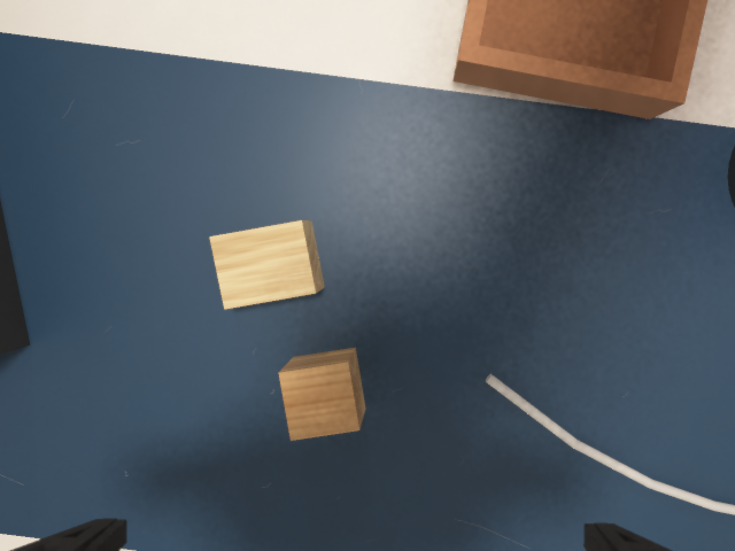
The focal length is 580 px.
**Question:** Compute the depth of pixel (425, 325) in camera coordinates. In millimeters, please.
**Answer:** 276 mm

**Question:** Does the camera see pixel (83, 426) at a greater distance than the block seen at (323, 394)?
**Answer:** yes

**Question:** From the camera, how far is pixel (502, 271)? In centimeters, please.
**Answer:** 27.0 cm

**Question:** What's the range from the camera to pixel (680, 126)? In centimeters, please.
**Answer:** 25.8 cm

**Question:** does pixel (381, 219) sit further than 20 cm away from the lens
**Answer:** yes

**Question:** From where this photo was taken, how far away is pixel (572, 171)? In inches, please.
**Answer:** 10.4 in

